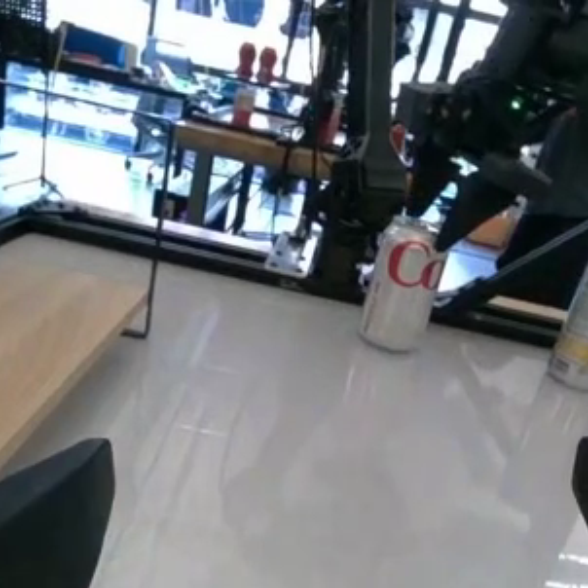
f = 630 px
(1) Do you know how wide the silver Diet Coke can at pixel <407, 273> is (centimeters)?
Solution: Close to 6.3 cm.
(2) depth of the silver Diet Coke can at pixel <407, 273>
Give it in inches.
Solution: Approximately 23.2 in.
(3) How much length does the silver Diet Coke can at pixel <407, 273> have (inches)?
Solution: Around 4.9 in, longest side.
